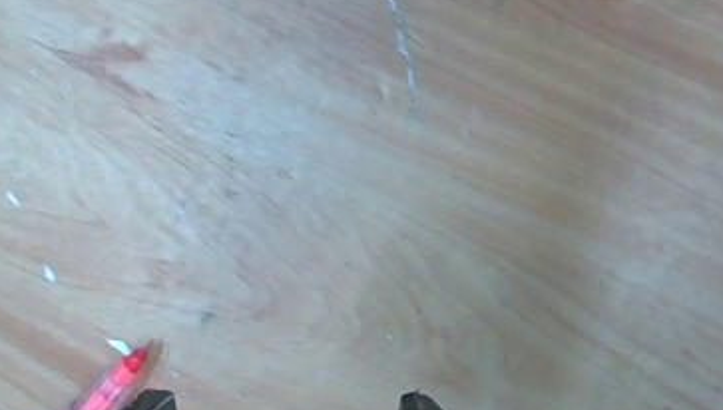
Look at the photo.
1. From this vantage point, how far off is pixel (283, 86)? Report lengths in mm. A rough figure will do.
~196 mm
2. Check whether the distance from the camera to pixel (494, 391) is below 300 mm. (yes/no)
yes
3. From pixel (283, 86), how far is pixel (600, 94)? Report lengths in mm. A rough figure will do.
~68 mm
